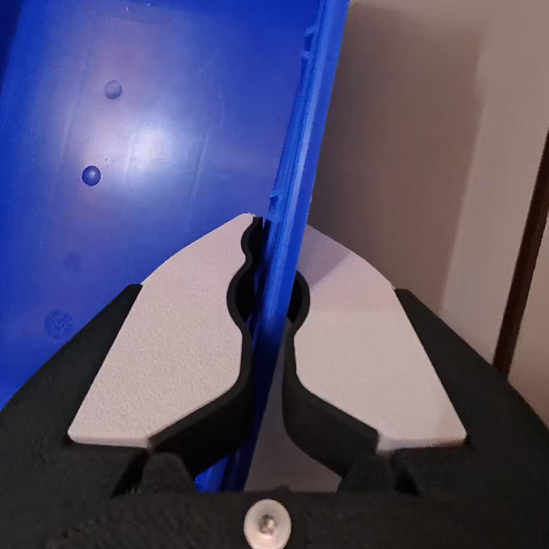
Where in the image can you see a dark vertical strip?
(542, 180)

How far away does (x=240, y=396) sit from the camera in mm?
73

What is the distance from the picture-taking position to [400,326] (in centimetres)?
8.6

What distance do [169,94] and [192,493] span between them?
0.566ft

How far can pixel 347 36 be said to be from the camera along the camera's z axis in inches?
8.34

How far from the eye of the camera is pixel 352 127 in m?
0.214

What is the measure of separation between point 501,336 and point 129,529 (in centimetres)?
24.2

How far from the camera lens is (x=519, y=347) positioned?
24.0cm

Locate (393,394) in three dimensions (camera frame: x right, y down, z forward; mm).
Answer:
(21, 21, 73)

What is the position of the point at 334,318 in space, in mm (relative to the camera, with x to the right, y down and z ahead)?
(13, 9, 87)

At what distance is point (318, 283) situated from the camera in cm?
9.7

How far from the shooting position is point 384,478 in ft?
0.200

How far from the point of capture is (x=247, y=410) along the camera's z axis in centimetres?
7.9

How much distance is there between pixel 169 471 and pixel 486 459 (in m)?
0.047
